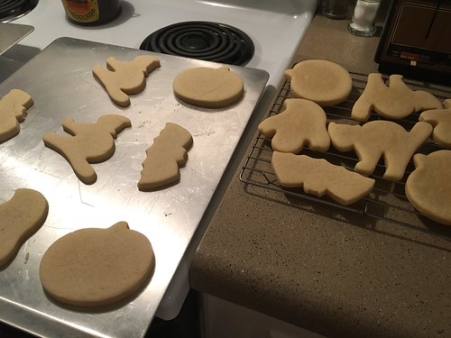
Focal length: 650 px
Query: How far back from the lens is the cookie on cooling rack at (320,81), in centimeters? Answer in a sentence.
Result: The cookie on cooling rack at (320,81) is at a depth of 72.6 centimeters.
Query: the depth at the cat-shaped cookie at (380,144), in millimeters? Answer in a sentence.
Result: The cat-shaped cookie at (380,144) is at a depth of 647 millimeters.
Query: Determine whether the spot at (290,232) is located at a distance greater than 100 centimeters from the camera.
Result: No.
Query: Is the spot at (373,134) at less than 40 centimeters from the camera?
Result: No.
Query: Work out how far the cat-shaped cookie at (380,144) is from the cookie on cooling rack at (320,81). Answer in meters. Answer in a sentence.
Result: The Euclidean distance from the cat-shaped cookie at (380,144) to the cookie on cooling rack at (320,81) measures 0.118 meters.
